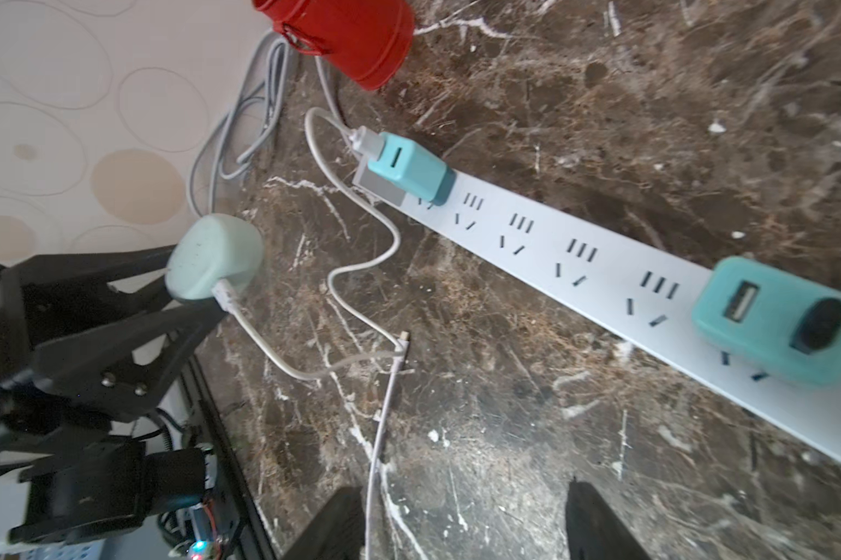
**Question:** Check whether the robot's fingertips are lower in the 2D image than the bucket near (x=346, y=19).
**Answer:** yes

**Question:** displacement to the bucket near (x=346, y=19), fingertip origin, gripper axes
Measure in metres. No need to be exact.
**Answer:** 0.11 left, then 0.15 up, then 0.33 forward

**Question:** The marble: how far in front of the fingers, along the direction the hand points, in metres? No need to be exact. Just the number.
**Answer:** 0.14

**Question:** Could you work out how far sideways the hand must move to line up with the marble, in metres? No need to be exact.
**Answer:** 0.15 right

